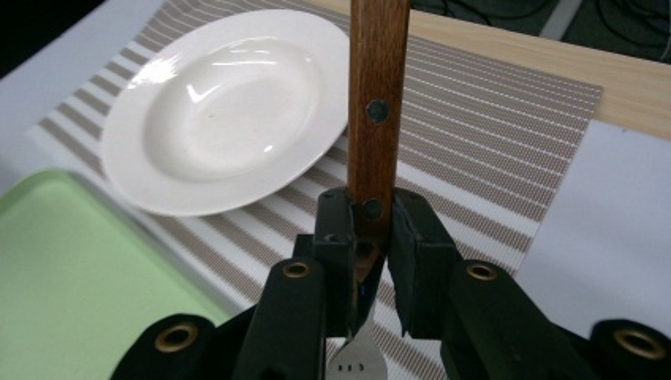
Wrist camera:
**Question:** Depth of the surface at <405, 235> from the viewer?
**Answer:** Close to 7.9 cm.

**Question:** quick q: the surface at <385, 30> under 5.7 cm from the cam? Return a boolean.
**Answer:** false

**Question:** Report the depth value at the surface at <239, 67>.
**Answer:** The surface at <239, 67> sits about 31.3 cm away.

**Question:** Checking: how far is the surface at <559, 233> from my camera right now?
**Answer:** Roughly 19.8 cm from the viewpoint.

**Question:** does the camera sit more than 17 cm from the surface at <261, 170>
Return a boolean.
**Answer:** true

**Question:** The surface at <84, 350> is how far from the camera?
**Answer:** The surface at <84, 350> sits about 21.9 cm away.

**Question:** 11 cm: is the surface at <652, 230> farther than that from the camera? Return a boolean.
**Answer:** true

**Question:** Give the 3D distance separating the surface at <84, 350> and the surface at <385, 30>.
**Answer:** 26.3 cm or so.

